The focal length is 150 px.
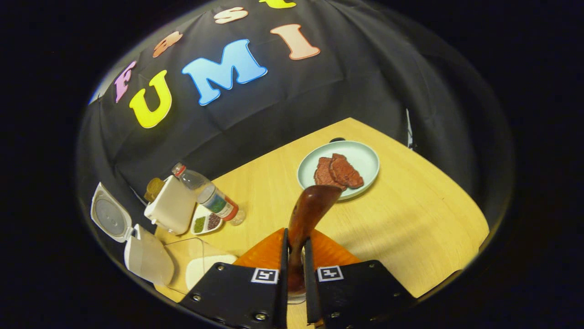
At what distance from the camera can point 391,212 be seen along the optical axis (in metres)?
0.21

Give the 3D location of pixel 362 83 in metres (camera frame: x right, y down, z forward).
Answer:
(0.350, -0.476, 0.573)

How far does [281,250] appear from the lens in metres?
0.10

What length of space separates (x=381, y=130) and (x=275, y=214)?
75.1 cm

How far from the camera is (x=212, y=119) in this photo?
0.60m

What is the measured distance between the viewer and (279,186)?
15.82 inches

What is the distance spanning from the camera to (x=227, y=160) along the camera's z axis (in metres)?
0.72

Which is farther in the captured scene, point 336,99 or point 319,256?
point 336,99

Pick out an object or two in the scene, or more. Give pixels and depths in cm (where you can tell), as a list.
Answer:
- chopstick holder (296, 299)
- toaster (170, 205): 37.3 cm
- wooden spoon (310, 214): 9.1 cm
- bottle (212, 198): 28.6 cm
- plate (367, 160): 32.2 cm

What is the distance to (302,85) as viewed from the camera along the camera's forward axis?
0.58m

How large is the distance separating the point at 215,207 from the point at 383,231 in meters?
0.34

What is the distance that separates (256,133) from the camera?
0.67 meters

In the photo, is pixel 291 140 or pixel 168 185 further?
pixel 291 140

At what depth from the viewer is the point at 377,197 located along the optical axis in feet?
0.82

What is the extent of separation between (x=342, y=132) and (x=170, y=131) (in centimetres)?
84.5

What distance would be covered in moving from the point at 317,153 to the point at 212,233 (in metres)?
0.41

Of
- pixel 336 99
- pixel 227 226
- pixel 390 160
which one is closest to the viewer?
pixel 390 160

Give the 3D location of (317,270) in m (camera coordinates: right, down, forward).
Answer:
(0.015, 0.070, 0.066)
